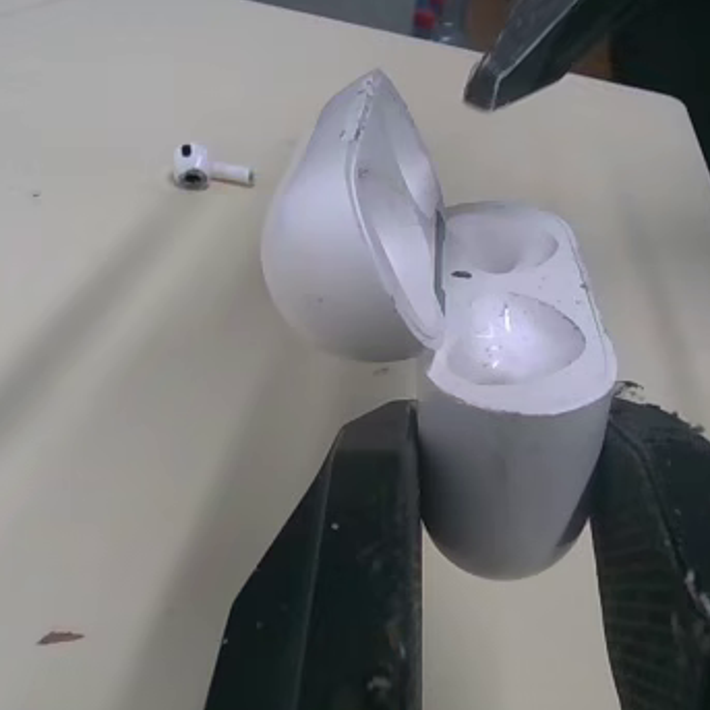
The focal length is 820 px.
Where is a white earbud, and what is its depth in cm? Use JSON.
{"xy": [193, 168], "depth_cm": 30.1}
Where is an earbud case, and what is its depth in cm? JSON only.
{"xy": [386, 276], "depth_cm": 8.3}
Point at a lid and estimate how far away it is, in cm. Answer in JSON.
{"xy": [352, 226], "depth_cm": 8.0}
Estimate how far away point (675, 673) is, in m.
0.064
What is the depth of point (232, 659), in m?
0.062
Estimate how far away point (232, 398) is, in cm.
20.9
